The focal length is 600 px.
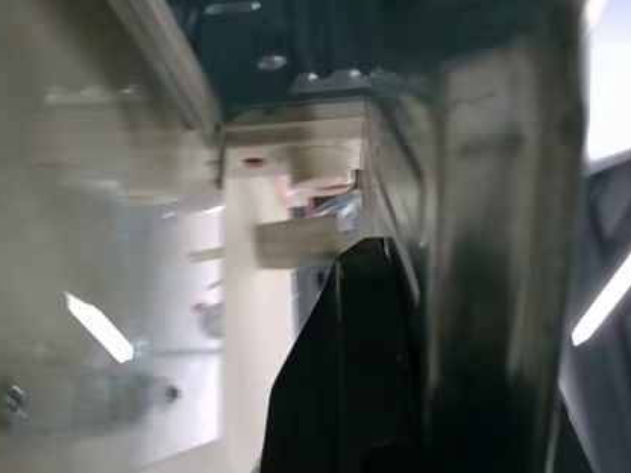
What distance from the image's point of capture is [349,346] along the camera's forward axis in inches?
2.61

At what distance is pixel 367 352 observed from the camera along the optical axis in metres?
0.065

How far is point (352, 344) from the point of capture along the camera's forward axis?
66 mm

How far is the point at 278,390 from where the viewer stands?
0.065 m
